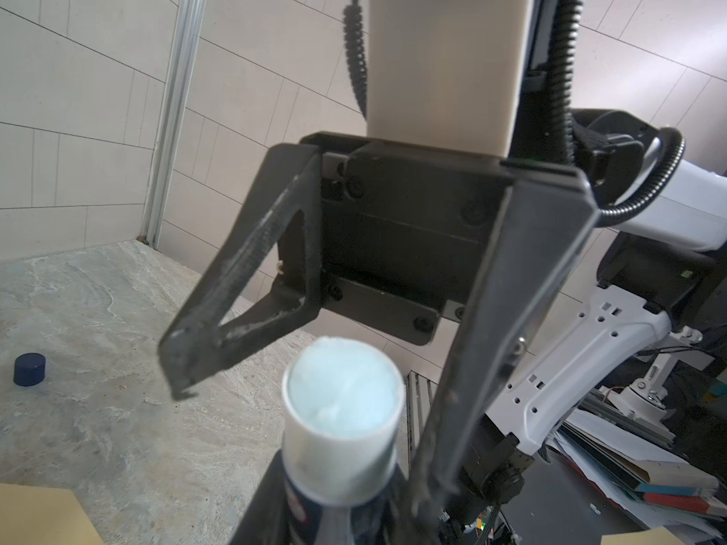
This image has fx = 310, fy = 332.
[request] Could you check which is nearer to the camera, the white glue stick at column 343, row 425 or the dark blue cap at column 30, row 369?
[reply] the white glue stick
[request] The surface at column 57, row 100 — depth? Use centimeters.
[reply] 44.7cm
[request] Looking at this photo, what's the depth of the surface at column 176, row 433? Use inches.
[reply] 13.1in
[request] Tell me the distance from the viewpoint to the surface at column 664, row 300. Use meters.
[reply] 0.336m
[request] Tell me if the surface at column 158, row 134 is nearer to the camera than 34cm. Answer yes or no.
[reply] no
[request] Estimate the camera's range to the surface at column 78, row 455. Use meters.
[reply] 0.264m
